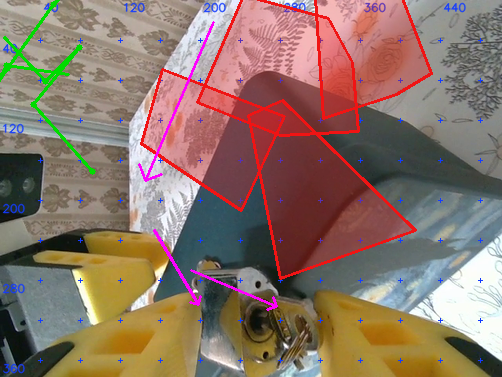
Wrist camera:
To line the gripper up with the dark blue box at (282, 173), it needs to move one centimetre to the right.
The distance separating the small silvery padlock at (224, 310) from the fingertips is one centimetre.
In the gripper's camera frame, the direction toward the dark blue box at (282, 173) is up.
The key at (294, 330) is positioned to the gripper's right.
